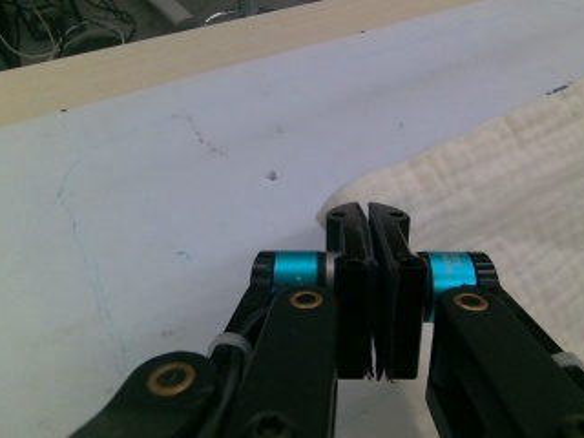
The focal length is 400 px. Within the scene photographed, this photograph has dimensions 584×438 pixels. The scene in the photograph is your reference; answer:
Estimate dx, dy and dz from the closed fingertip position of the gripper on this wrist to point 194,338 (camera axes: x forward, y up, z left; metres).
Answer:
(0.046, -0.039, 0.057)

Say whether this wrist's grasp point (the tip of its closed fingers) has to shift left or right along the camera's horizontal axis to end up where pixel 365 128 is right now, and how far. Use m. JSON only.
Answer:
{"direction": "right", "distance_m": 0.024}

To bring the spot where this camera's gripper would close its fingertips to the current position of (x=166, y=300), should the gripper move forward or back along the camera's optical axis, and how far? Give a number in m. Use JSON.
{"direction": "forward", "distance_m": 0.055}

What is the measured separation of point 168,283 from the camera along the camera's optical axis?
17.1 cm

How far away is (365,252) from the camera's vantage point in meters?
0.086

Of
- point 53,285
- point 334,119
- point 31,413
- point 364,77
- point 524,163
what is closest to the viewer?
point 31,413

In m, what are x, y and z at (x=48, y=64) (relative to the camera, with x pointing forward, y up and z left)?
(0.276, 0.103, 0.161)

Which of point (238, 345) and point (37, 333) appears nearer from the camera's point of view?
point (238, 345)

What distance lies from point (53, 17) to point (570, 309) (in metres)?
1.627

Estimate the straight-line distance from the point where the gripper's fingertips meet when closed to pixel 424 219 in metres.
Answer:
0.073

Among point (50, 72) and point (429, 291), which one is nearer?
point (429, 291)

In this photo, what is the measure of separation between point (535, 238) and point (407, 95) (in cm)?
11.7

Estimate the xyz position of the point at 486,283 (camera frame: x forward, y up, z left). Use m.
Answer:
(0.077, -0.013, -0.040)

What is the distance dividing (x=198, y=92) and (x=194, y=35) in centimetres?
8.0

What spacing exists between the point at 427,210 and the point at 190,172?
11.8 centimetres

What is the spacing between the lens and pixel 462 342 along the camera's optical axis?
6.1 cm

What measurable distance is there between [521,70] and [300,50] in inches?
6.18

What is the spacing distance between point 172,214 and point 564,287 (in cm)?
18.5

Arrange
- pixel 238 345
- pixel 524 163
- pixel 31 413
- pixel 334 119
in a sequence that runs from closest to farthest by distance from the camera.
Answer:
pixel 238 345 → pixel 31 413 → pixel 524 163 → pixel 334 119

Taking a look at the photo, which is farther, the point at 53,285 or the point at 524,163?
the point at 524,163

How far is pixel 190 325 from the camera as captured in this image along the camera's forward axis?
6.34 inches

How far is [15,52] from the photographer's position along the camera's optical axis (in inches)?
49.01

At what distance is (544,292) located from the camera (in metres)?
0.168

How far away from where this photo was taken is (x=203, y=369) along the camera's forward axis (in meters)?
0.058

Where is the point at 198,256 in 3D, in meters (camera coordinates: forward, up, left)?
(0.179, -0.017, 0.041)

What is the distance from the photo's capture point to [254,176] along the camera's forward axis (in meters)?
0.205

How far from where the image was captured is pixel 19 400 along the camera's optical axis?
145 millimetres
